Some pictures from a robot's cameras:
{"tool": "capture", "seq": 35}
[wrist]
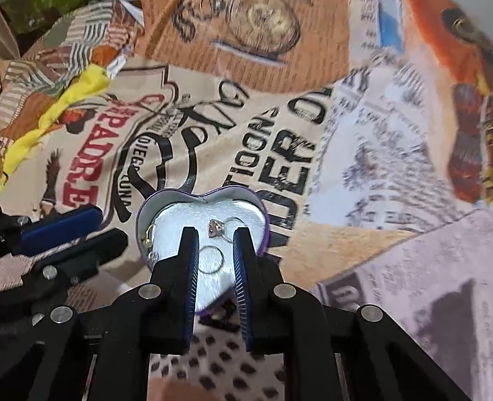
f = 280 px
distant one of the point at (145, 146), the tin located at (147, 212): point at (145, 146)
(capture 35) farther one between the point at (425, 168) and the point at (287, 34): point at (287, 34)
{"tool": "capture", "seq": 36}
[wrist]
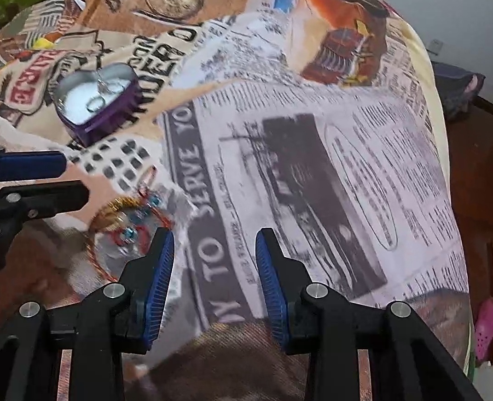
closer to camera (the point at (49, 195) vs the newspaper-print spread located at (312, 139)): point at (49, 195)
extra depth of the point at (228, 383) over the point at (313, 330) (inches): 2.0
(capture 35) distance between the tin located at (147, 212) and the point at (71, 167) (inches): 4.3
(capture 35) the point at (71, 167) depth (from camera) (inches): 9.7
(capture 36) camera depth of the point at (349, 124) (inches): 10.7
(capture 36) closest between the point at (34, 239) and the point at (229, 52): point at (34, 239)
